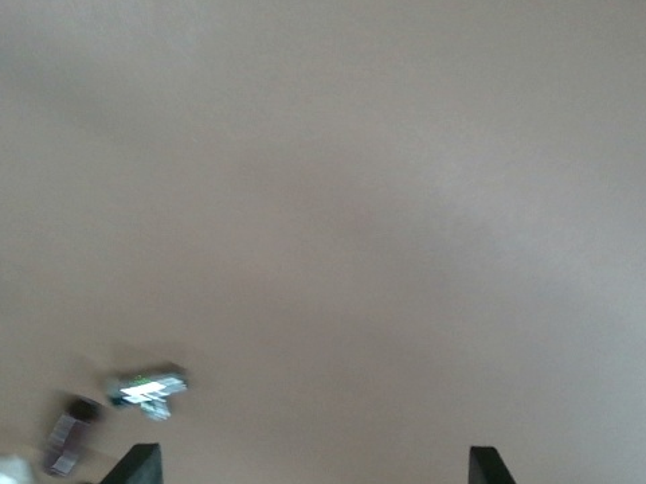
- Please tell me the depth of the spot at pixel x=489, y=58 as seen from the camera. I need it in millimetres. A rough figure will do. Reply in plain English.
- The z-distance from the camera to the spot at pixel x=489, y=58 is 396 mm.
- How far off is the spot at pixel x=515, y=125 from whoever took this picture? I need it in millimetres. A rough figure will do. Reply in plain English.
- The spot at pixel x=515, y=125 is at a depth of 413 mm.
- The spot at pixel x=66, y=394 — depth? I need it in millimetres. A rough figure will do. Reply in plain English.
- The photo places the spot at pixel x=66, y=394 at a depth of 433 mm.
- How far does the spot at pixel x=472, y=24 lie from the point of view of this shot? I need it in millimetres. A rough figure will do. Reply in plain English.
- The camera is separated from the spot at pixel x=472, y=24 by 387 mm.
- Distance, the spot at pixel x=489, y=58 to the spot at pixel x=515, y=125? I need it in millimetres. A rough figure will do. Reply in plain English.
- The distance from the spot at pixel x=489, y=58 to the spot at pixel x=515, y=125 is 56 mm.
- What distance is the spot at pixel x=399, y=483 from the camera at? I need it in millimetres. A rough figure will do. Reply in plain English.
- Along the camera's viewing axis, the spot at pixel x=399, y=483 is 506 mm out.
- How far does the spot at pixel x=399, y=483 sit from the spot at pixel x=472, y=24? I need it in millimetres. A rough figure will do. Reply in plain English.
- distance from the spot at pixel x=472, y=24 to the spot at pixel x=399, y=483 is roughly 421 mm
- Is the spot at pixel x=545, y=66 less than 200 mm away from where the picture was taken? Answer yes or no.
- No
